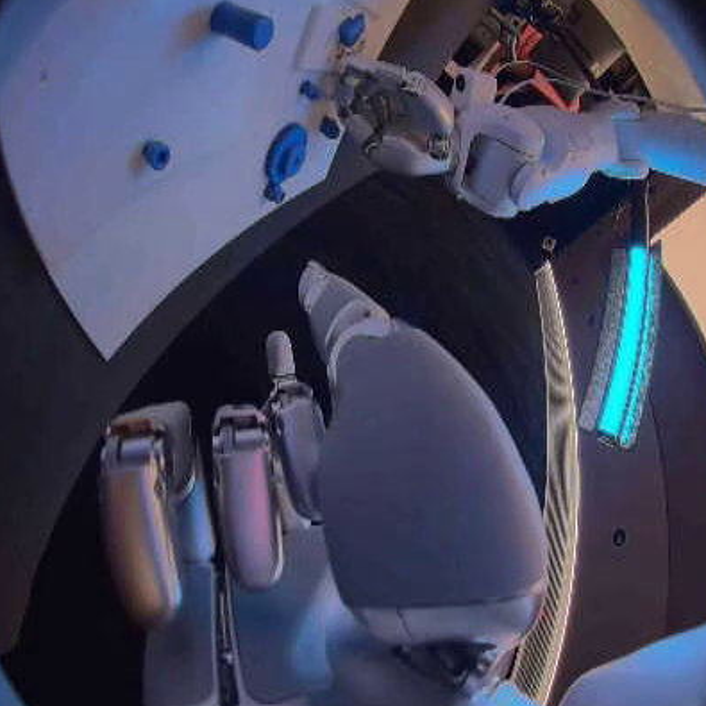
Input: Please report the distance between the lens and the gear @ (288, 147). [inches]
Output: Somewhere near 8.8 in.
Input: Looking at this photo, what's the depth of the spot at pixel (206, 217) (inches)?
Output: Around 7.7 in.
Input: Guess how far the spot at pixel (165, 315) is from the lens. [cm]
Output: Maybe 23.0 cm.
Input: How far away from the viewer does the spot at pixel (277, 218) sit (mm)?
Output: It's roughly 359 mm from the lens.
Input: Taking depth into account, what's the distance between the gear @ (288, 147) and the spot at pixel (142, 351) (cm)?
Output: Around 24.3 cm.
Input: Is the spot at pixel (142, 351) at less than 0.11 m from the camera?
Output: no
